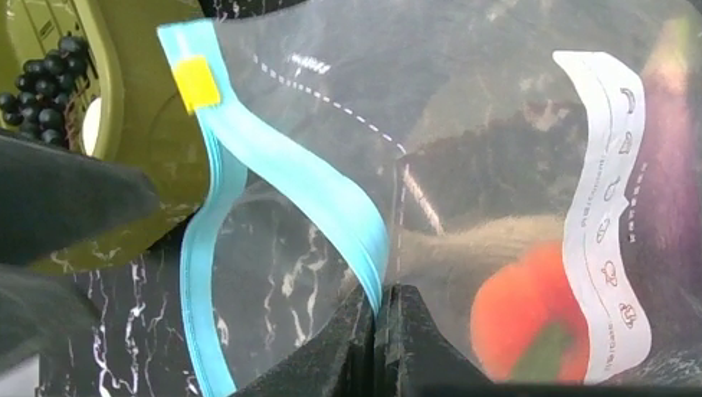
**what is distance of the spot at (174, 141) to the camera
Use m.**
approximately 0.464 m

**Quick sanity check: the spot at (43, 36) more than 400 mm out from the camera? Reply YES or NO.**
YES

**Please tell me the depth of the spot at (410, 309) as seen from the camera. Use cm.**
approximately 12.5 cm

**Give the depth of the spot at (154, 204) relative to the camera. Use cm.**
approximately 22.7 cm

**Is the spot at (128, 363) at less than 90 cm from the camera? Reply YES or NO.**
YES

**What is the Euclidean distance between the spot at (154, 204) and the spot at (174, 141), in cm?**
approximately 24.7 cm

